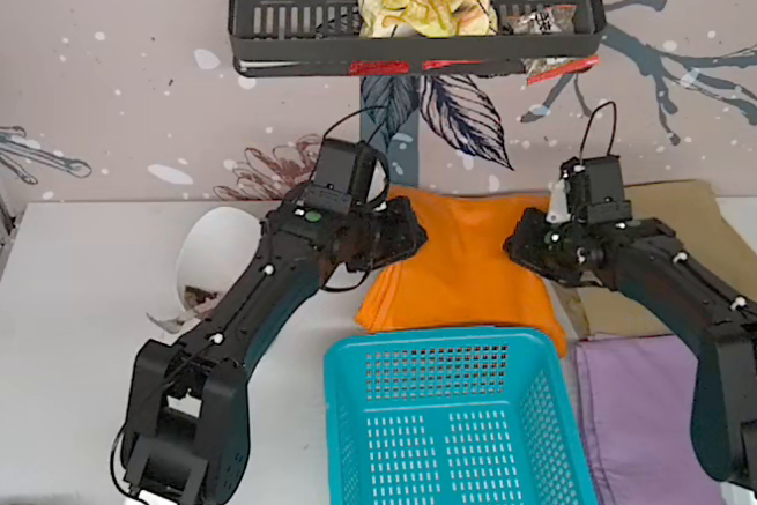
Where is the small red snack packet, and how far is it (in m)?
(579, 64), 0.910 m
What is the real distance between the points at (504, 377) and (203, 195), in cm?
53.9
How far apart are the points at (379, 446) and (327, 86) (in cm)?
48.9
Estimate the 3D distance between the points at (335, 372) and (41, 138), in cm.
57.4
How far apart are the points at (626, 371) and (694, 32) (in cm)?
45.3
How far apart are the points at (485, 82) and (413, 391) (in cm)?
43.6
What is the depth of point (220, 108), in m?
1.16
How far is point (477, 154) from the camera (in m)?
1.22
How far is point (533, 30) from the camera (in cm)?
91.6
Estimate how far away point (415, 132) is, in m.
1.20
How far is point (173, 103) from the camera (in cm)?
114.2
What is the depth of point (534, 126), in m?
1.19
